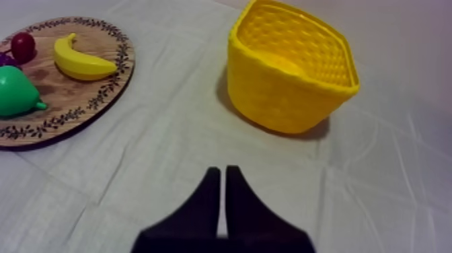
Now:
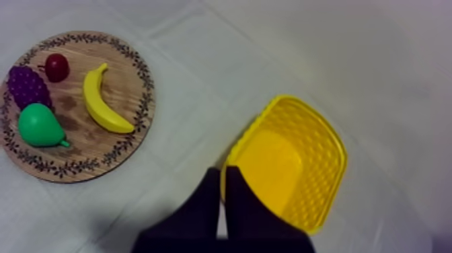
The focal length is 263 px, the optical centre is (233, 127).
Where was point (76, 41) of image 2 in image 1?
[39, 29]
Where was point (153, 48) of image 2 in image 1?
[117, 17]
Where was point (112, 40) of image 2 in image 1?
[75, 19]
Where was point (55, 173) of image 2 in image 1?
[32, 135]
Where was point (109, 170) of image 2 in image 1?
[98, 113]
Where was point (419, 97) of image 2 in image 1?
out of view
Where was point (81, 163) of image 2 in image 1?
[62, 116]
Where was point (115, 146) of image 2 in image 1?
[99, 91]
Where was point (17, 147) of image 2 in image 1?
out of view
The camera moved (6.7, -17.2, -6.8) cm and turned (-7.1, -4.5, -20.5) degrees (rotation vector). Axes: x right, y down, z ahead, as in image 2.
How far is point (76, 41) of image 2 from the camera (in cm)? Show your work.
Match in image 1: (39, 29)
Lens distortion: too large to triangulate
Depth ≈ 43.0 cm
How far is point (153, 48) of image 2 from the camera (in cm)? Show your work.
Match in image 1: (117, 17)
Lens distortion: too large to triangulate
Depth ≈ 49.8 cm
